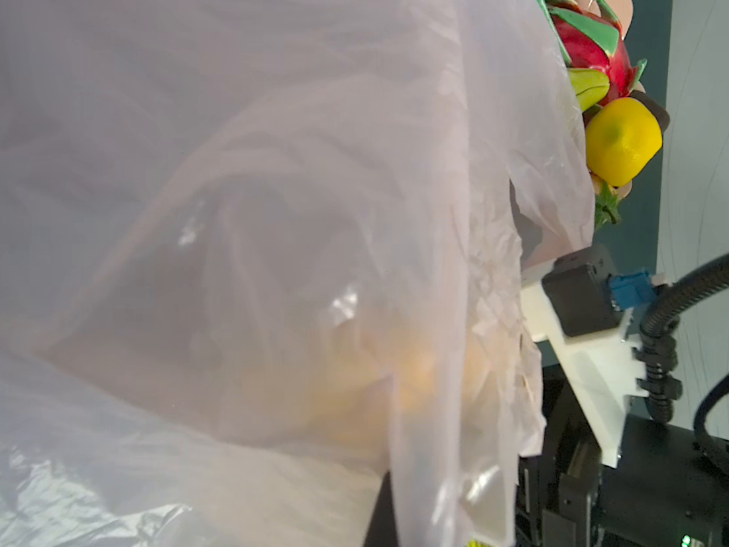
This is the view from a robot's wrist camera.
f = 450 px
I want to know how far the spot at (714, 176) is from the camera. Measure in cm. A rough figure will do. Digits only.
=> 62
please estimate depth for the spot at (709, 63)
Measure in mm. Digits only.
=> 618
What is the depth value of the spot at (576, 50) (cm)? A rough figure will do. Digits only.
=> 35
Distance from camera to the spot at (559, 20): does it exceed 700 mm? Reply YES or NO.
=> NO
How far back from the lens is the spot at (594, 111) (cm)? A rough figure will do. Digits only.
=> 36
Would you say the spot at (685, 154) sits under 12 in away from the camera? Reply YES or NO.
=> NO
